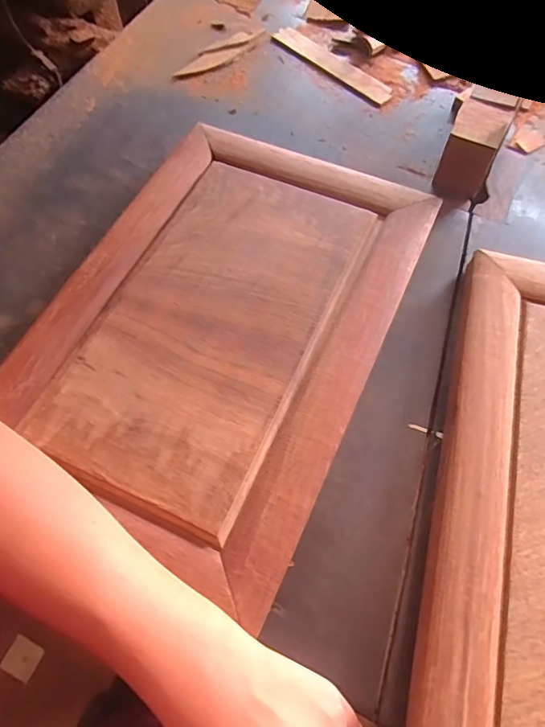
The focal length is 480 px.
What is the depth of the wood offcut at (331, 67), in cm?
54.3
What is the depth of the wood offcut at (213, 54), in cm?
55.3
